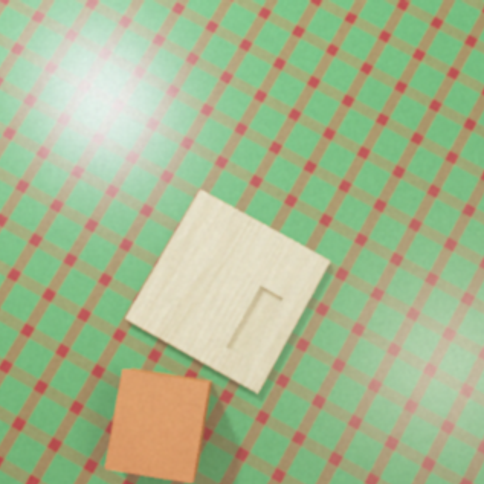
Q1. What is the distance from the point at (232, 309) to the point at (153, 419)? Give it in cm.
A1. 12.0

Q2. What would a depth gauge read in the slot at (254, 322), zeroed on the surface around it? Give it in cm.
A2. 0.7

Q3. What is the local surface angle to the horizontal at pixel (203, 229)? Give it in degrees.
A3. 0

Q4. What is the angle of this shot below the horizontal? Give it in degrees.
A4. 79

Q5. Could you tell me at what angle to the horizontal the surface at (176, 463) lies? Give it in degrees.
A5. 0

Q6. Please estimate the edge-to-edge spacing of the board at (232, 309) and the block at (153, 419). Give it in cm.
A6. 1.0

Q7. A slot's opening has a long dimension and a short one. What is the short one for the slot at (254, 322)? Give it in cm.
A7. 2.3

